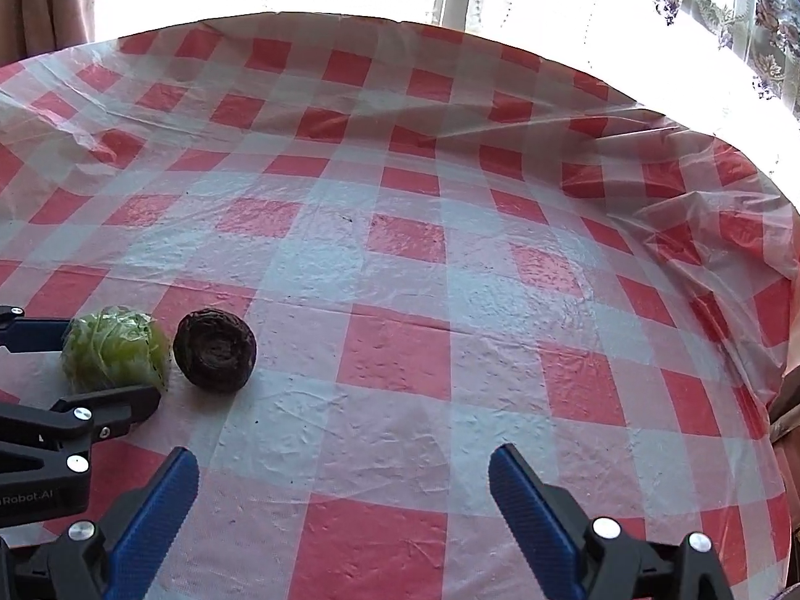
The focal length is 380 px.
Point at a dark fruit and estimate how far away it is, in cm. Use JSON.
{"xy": [214, 346], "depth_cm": 16.4}
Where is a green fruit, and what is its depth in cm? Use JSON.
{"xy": [115, 346], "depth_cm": 14.8}
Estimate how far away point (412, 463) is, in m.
0.157
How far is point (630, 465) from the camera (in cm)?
15.7
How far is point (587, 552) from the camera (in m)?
0.060
